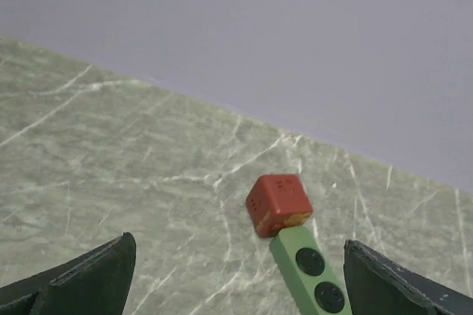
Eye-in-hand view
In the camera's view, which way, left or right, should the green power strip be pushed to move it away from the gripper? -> right
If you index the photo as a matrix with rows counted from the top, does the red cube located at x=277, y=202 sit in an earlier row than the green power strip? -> yes
